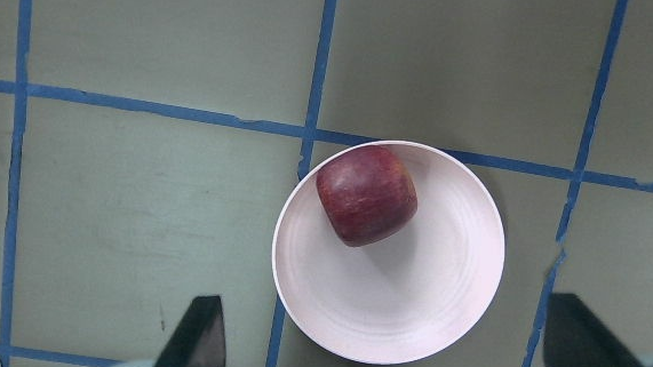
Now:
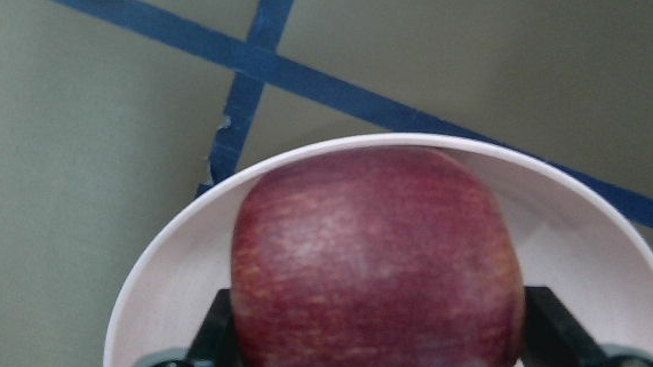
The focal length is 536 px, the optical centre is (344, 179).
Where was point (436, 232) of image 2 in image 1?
[378, 162]
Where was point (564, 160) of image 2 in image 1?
[432, 145]
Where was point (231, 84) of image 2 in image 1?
[302, 143]
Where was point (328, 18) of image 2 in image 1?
[332, 112]
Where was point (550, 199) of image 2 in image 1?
[426, 157]
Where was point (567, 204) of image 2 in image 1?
[432, 157]
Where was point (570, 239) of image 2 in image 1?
[440, 172]
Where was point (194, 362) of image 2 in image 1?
on the gripper
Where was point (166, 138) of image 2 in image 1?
[280, 169]
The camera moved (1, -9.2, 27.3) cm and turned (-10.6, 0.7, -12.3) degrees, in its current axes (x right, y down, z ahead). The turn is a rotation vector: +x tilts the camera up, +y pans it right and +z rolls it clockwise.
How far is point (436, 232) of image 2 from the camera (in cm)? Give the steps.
Same point in image 1: (378, 162)
Lens distortion: small
Corrected for the turn = (378, 162) rotated by (10.6, -0.7, 12.3) degrees = (386, 69)
Shift in y = 69 - 232 = -163 px
Pixels from centre = 69 - 179 = -110 px
Depth = (focal length * move down - pixels from centre * move ahead) / shift = (536 * (-9.2) - (-110) * 27.3) / (-163) = (-4931.2 - (-3003)) / (-163) = -1928.2 / (-163) = 11.8 cm
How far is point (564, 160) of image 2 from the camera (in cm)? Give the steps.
Same point in image 1: (432, 145)
Lens distortion: small
Corrected for the turn = (432, 145) rotated by (10.6, -0.7, 12.3) degrees = (444, 64)
Shift in x = 444 - 564 = -120 px
Pixels from centre = 444 - 344 = 100 px
Depth = (focal length * move right - pixels from centre * move ahead) / shift = (536 * 1 - 100 * 27.3) / (-120) = (536 - 2730) / (-120) = -2194 / (-120) = 18.3 cm
